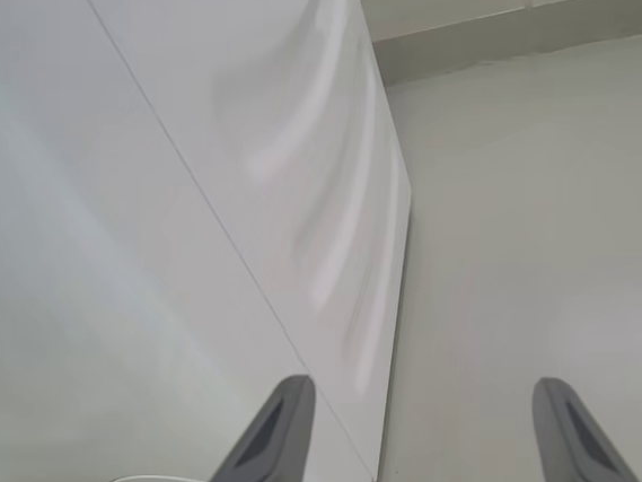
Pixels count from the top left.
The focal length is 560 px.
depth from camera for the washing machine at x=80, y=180 20.4 cm
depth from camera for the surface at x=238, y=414 28.9 cm
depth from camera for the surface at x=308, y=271 36.7 cm
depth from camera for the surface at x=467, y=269 62.0 cm
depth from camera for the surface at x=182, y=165 25.5 cm
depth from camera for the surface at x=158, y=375 27.3 cm
